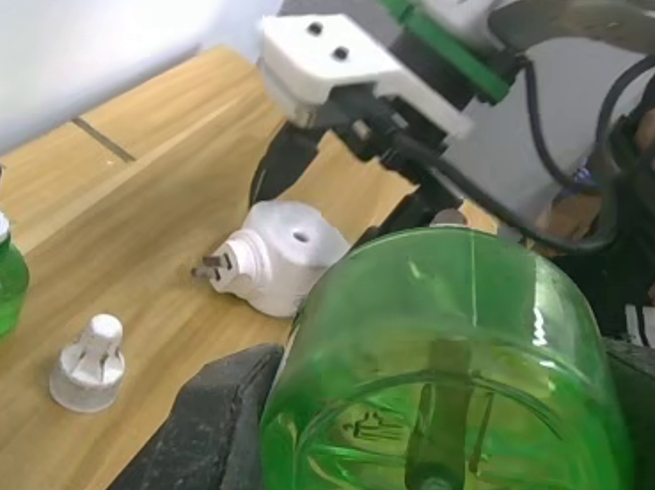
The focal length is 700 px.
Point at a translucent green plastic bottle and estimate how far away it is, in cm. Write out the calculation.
Pixel: (446, 455)
Endpoints: (263, 451), (611, 386)
Apparent size = sqrt((611 - 263)^2 + (451 - 386)^2) = 354 px
Actual size: about 4.1 cm
Depth = focal length * actual size / apparent size = 700 * 4.1 / 354 = 8.1 cm
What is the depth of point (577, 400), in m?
0.075
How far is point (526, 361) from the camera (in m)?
0.075
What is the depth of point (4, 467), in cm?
25.4
